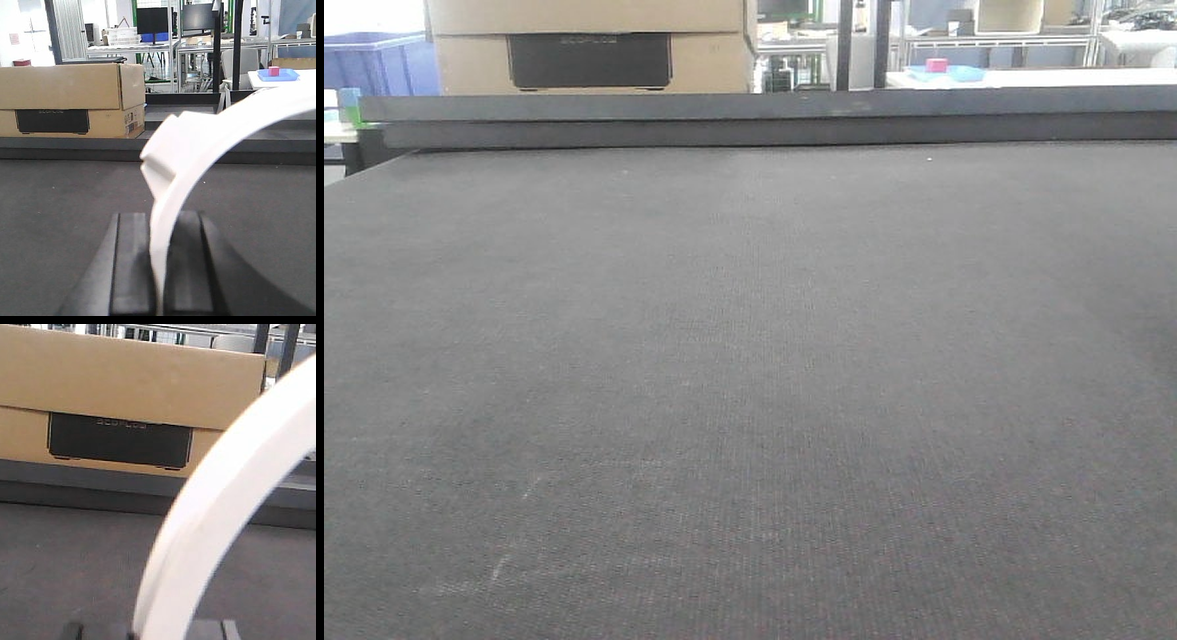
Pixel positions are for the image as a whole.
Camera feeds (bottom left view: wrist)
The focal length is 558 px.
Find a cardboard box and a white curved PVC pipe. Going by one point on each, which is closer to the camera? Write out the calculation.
Cardboard box: at (118, 407), depth ~ 89.1 cm
White curved PVC pipe: at (243, 468), depth ~ 8.4 cm
Comparison: 8.4 < 89.1
Closer to the camera: white curved PVC pipe
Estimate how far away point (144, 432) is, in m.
0.912
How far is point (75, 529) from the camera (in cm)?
87.1
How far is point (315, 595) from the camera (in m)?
0.786
